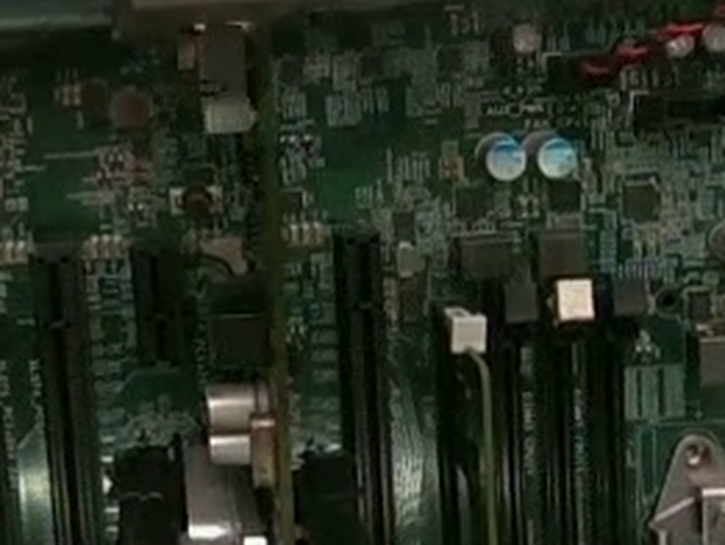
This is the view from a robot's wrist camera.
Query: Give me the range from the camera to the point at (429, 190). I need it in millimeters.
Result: Depth: 228 mm.
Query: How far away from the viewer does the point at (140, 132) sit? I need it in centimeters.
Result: It's about 21.8 cm away.
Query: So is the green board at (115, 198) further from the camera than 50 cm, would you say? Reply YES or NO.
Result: NO
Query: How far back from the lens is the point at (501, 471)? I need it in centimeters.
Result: 23.9 cm, roughly.
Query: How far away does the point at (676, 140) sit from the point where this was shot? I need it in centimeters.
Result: 23.2 cm or so.
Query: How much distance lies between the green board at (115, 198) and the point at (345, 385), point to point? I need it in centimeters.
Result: Roughly 6.1 cm.
